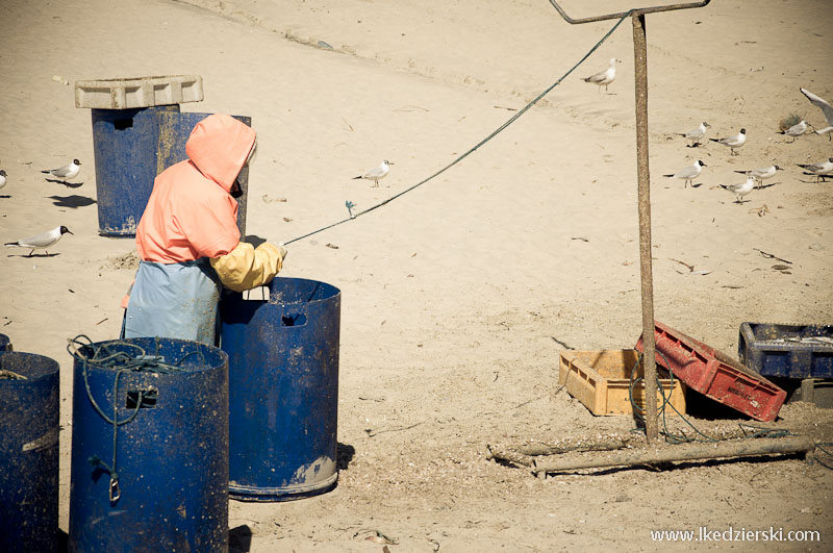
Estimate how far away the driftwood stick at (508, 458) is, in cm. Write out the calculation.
Edge pixels: (489, 452), (534, 461)
True size ≈ 29.1 cm
Apparent size = sqrt((534 - 489)^2 + (461 - 452)^2) = 46 px
Focal length ≈ 1650 px
Depth = focal length * true size / apparent size = 1650 * 29.1 / 46 = 1043.8 cm
